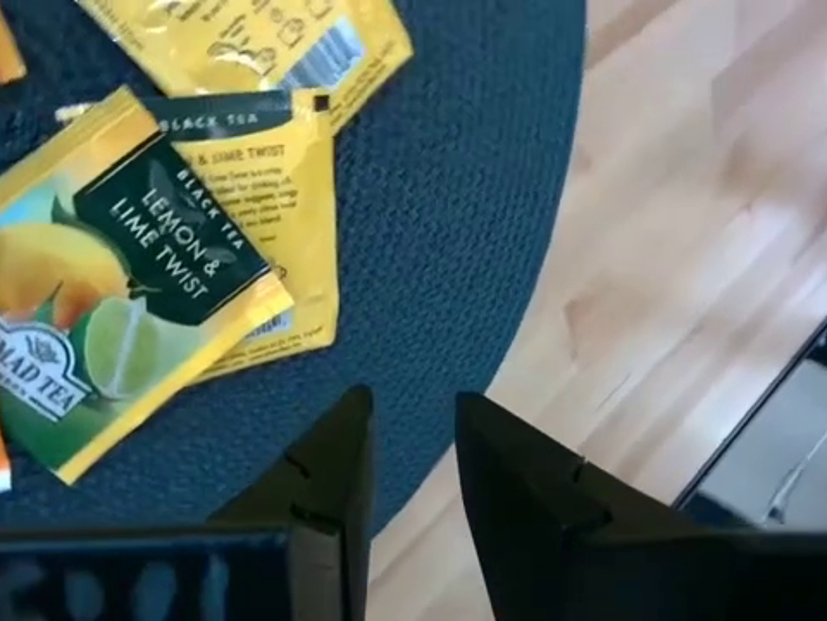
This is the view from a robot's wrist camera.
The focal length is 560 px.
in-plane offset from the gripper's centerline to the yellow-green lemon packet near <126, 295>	left 69 mm, then up 14 mm
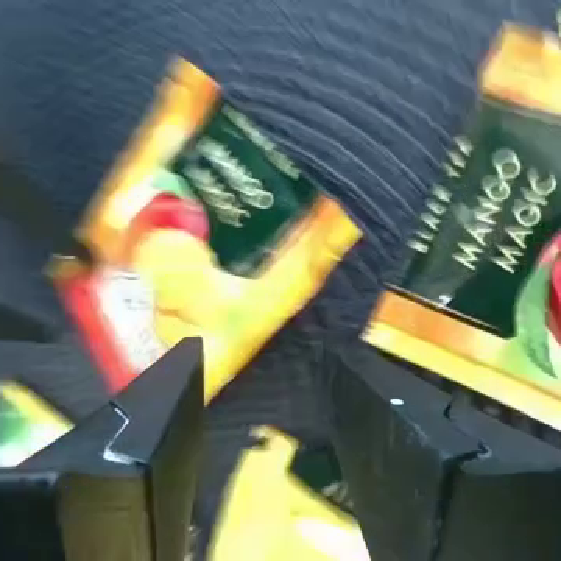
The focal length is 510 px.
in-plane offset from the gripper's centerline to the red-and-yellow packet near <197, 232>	left 18 mm, then up 21 mm
